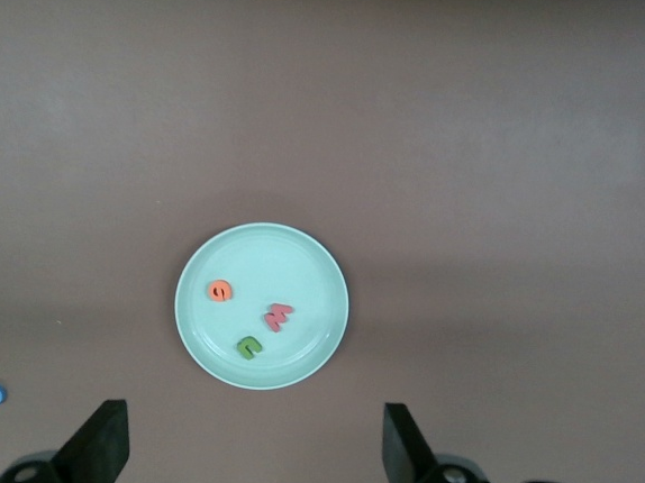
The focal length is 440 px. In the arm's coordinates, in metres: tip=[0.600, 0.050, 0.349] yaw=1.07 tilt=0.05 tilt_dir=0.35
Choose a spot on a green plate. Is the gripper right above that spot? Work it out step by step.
Green plate: pixel (308, 270)
Where the gripper would land: (264, 261)
Gap right in the image ≈ 0.051 m
Gap up in the image ≈ -0.011 m
Image right, in the arm's axes = (cos(yaw), sin(yaw)) = (cos(1.07), sin(1.07)) = (0.480, 0.877)
Image up, in the arm's axes = (-sin(yaw), cos(yaw)) = (-0.877, 0.480)
Move = gap right × image right + gap up × image up = 0.051 × (0.480, 0.877) + (-0.011) × (-0.877, 0.480) = (0.034, 0.039) m
Goal = tip + move = (0.600, 0.050) + (0.034, 0.039) = (0.634, 0.089) m
Length of the move = √(0.034² + 0.039²) = 0.052 m
Lined up (within 0.02 m)? 0.052 ≥ 0.02, so no
